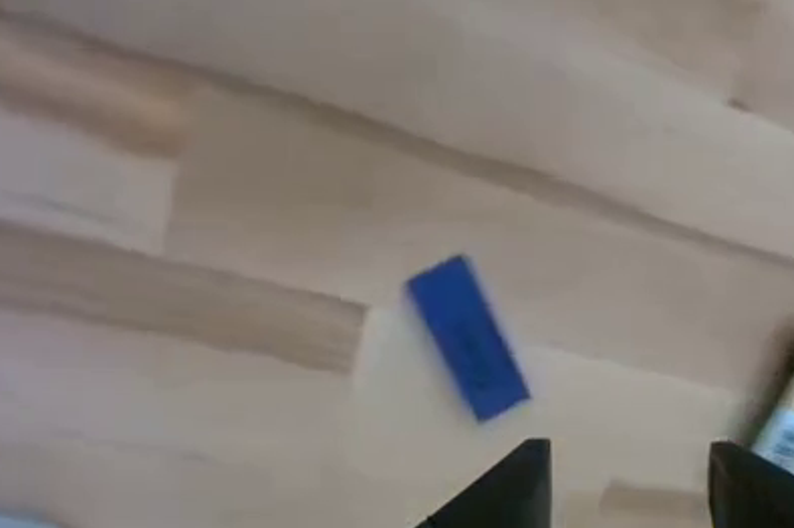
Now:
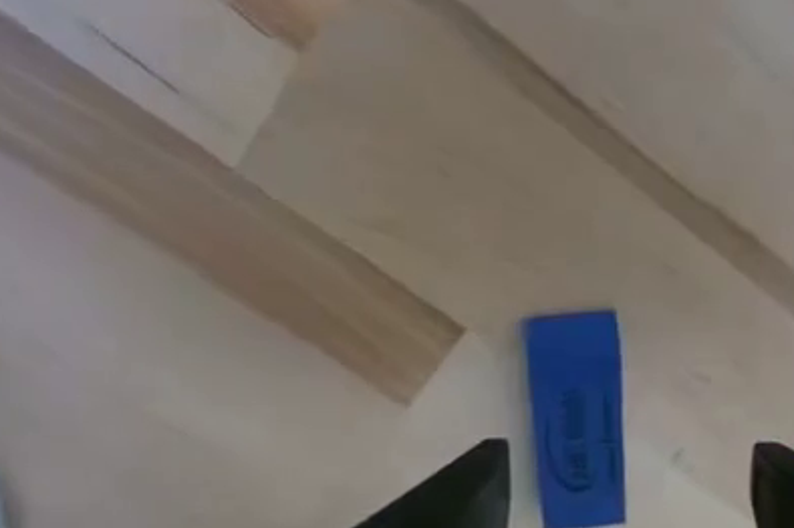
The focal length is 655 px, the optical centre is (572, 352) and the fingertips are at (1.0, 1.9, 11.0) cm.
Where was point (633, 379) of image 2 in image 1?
[497, 296]
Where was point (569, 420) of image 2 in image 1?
[464, 339]
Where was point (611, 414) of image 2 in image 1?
[494, 325]
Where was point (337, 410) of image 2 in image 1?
[301, 394]
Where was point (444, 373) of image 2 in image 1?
[366, 341]
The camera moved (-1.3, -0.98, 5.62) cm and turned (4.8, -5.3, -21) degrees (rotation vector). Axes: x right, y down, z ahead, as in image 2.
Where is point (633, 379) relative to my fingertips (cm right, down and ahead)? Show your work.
Same point in image 1: (497, 296)
Lens distortion: small
Without the rotation = (497, 296) rotated by (-4.8, 5.3, 21) degrees = (572, 338)
Shift in x = 572 - 633 = -61 px
Pixels from centre = 572 - 572 = 0 px
Depth = (focal length * move right - pixels from centre * move ahead) / shift = (655 * (-1.3) - 0 * 5.62) / (-61) = (-851.5 - 0) / (-61) = -851.5 / (-61) = 14.0 cm
Right of the camera = (x - centre x) * depth / focal length = (633 - 572) * 14.0 / 655 = 1.3 cm
Down from the camera = (y - centre y) * depth / focal length = (379 - 352) * 14.0 / 655 = 0.6 cm
From the fingertips = (right, down, depth) - fingertips = (1.3, 0.6, 14.0) - (1.0, 1.9, 11.0) = (0.3, -1.3, 3.0) cm
Between the fingers? no
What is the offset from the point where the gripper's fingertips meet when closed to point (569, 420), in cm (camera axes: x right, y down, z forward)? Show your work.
Same point in image 1: (464, 339)
Lens distortion: small
Without the rotation = (464, 339) rotated by (-4.8, 5.3, 21) degrees = (526, 366)
Shift in y = 366 - 420 = -54 px
Pixels from centre = 366 - 352 = 14 px
Depth = (focal length * move down - pixels from centre * move ahead) / shift = (655 * (-0.98) - 14 * 5.62) / (-54) = (-641.9 - 78.68) / (-54) = -720.58 / (-54) = 13.3 cm
Right of the camera = (x - centre x) * depth / focal length = (569 - 572) * 13.3 / 655 = -0.1 cm
Down from the camera = (y - centre y) * depth / focal length = (420 - 352) * 13.3 / 655 = 1.4 cm
From the fingertips = (right, down, depth) - fingertips = (-0.1, 1.4, 13.3) - (1.0, 1.9, 11.0) = (-1.1, -0.5, 2.3) cm
Between the fingers? no
